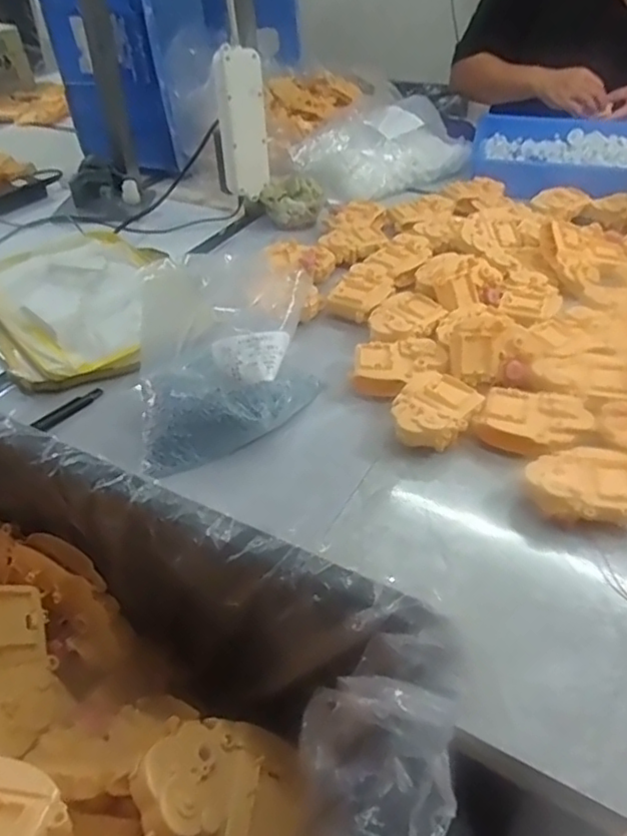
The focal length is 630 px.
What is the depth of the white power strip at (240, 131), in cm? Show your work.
Endpoints: (234, 45), (251, 200)
Real size ≈ 21.3 cm
Size in the image = √((251 - 234)² + (200 - 45)²) = 156 px
Distance = focal length · real size / size in the image = 630 · 21.3 / 156 = 86.0 cm
